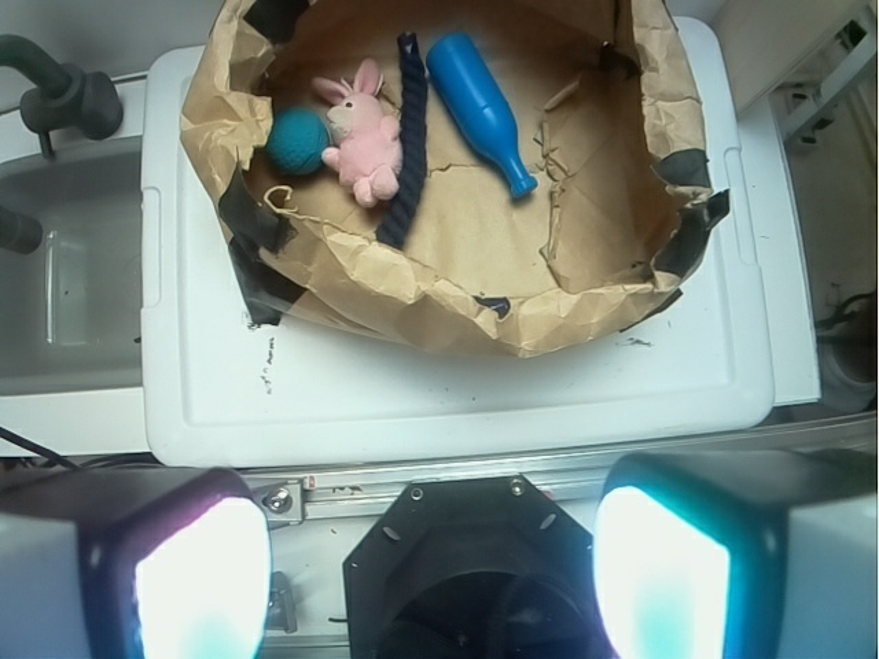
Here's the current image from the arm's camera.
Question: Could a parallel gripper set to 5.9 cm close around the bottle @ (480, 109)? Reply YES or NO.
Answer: YES.

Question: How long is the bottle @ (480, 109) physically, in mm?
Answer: Best guess, 113 mm.

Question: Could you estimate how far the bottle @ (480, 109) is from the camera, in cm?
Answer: Roughly 27.7 cm.

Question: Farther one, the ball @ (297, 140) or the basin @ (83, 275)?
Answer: The basin is the more distant one.

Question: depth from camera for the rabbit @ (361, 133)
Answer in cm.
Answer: The camera is 26.7 cm from the rabbit @ (361, 133).

